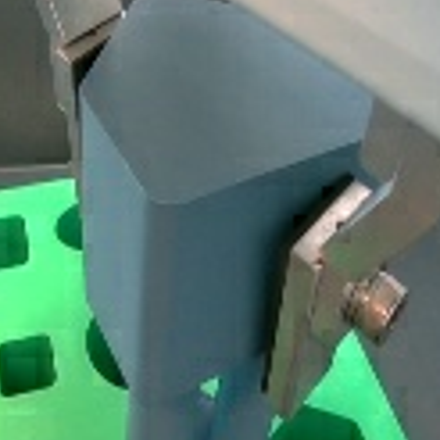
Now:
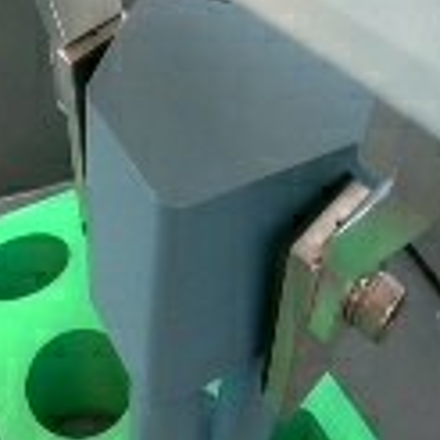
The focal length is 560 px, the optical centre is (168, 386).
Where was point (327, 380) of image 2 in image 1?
[379, 398]
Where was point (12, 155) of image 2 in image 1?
hidden
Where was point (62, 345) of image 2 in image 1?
hidden
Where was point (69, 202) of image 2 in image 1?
hidden
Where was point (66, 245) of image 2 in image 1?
hidden
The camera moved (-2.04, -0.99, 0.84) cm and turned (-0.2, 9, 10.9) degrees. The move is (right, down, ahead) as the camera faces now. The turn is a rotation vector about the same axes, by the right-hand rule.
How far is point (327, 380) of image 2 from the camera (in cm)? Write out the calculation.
Match in image 1: (379, 398)
Lens distortion: small
Without the rotation = (379, 398) rotated by (0.2, -9, -10.9) degrees = (282, 365)
Shift in x = 282 - 327 = -45 px
Pixels from centre = 282 - 168 = 114 px
Depth = (focal length · move right - pixels from centre · move ahead) / shift = (560 · (-2.04) - 114 · 0.84) / (-45) = (-1142.4 - 95.76) / (-45) = -1238.16 / (-45) = 27.5 cm
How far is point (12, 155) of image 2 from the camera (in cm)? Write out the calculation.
Match in image 1: hidden, so can't triangulate
Depth by eye ≈ 41.0 cm
